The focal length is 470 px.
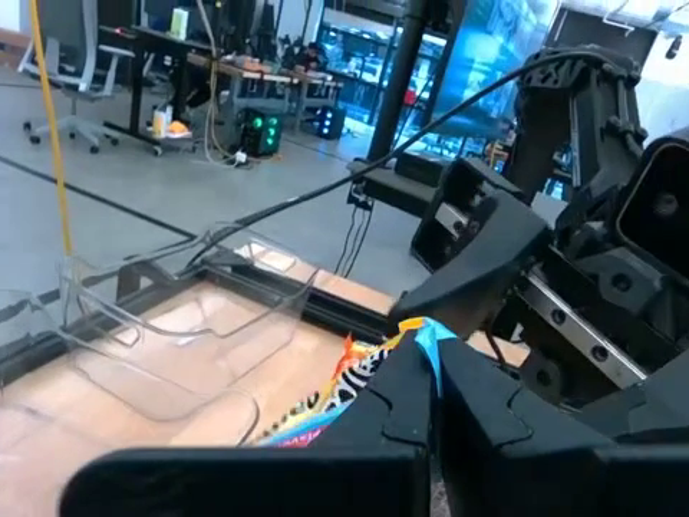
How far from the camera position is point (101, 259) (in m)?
2.393

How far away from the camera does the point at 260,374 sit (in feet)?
1.765

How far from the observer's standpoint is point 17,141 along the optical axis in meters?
3.567

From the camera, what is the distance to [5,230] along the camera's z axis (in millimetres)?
2393

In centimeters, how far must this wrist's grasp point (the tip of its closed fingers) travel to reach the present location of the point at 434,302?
3.5

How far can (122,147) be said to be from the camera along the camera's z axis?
13.551ft

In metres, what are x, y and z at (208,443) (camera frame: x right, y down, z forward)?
(-0.123, 0.169, 0.432)

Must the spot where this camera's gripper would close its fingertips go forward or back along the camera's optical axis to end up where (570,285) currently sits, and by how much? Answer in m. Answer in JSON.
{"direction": "forward", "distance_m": 0.068}

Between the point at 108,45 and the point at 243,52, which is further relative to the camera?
the point at 243,52

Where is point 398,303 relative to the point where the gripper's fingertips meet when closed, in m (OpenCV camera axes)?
(-0.002, -0.007, 0.030)

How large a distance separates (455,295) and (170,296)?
0.550 metres

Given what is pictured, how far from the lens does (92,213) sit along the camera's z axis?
2.844m

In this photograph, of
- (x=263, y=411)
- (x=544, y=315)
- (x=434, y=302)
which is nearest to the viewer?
(x=434, y=302)

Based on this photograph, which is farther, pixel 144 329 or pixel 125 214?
pixel 125 214

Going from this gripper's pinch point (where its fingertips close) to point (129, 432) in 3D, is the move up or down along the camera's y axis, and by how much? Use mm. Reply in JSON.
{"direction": "down", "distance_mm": 134}

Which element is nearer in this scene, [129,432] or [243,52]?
[129,432]

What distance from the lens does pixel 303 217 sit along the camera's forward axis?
368.2cm

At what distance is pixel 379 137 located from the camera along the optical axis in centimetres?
108.9

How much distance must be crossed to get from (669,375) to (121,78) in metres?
4.659

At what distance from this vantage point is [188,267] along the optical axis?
68.0cm

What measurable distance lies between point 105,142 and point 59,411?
4219 mm

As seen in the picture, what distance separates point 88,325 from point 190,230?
251.5cm

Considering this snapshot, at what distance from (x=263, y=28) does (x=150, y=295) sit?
5.101 meters

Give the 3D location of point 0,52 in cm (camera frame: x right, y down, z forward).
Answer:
(-368.9, -221.9, 528.4)

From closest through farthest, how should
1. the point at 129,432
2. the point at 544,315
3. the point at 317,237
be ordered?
the point at 544,315 → the point at 129,432 → the point at 317,237

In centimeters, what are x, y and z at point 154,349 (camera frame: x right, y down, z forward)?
(-21.0, 10.1, 53.0)

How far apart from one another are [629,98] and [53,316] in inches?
23.19
